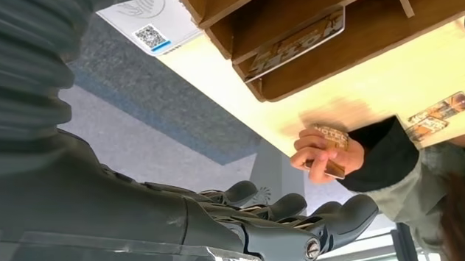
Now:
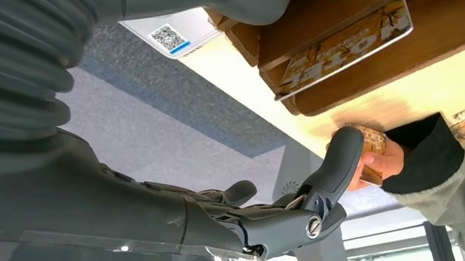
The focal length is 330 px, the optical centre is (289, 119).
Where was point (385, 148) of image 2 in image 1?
[347, 146]
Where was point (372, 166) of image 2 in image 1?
[335, 160]
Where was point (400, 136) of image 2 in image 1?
[361, 136]
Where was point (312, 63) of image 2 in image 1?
[274, 55]
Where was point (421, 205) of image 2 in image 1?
[381, 202]
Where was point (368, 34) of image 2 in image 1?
[315, 33]
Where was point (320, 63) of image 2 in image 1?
[280, 55]
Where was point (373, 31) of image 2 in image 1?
[319, 31]
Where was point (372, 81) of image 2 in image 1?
[322, 73]
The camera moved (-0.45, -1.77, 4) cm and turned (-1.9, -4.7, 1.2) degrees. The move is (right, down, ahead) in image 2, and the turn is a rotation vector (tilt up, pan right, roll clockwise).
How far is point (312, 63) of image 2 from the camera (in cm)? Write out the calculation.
Match in image 1: (274, 55)
Lens distortion: small
Corrected for the turn = (274, 55) rotated by (1.9, 4.7, -1.2) degrees = (300, 44)
Disparity in y = 44 - 63 = -19 px
Pixels from centre = 44 - 119 = -75 px
Depth = (focal length * move down - pixels from centre * move ahead) / disparity = (330 * (-1.77) - (-75) * 4) / (-19) = (-584.1 - (-300)) / (-19) = -284.1 / (-19) = 15.0 cm
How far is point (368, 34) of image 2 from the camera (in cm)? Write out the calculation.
Match in image 1: (315, 33)
Lens distortion: small
Corrected for the turn = (315, 33) rotated by (1.9, 4.7, -1.2) degrees = (341, 19)
Disparity in x = 341 - 368 = -27 px
Pixels from centre = 341 - 289 = 52 px
Depth = (focal length * move right - pixels from centre * move ahead) / disparity = (330 * (-0.45) - 52 * 4) / (-27) = (-148.5 - 208) / (-27) = -356.5 / (-27) = 13.2 cm
